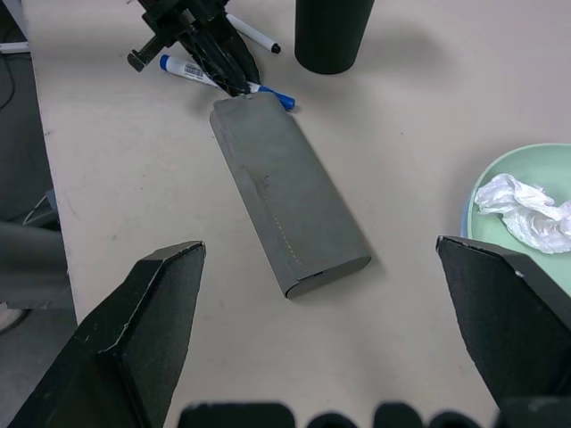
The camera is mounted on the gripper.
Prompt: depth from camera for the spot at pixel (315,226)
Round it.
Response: 22 centimeters

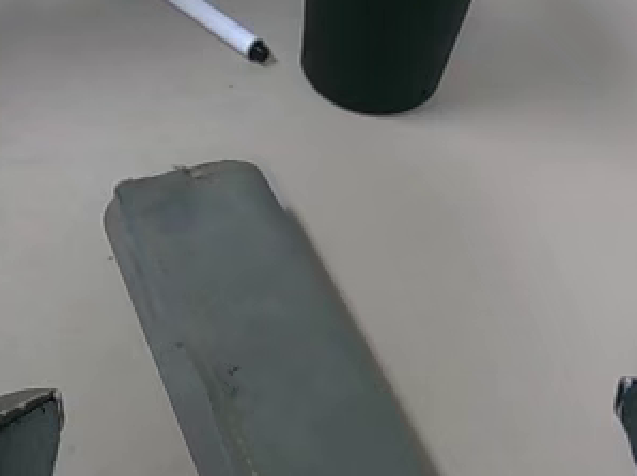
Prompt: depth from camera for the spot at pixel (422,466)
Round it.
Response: 23 centimeters

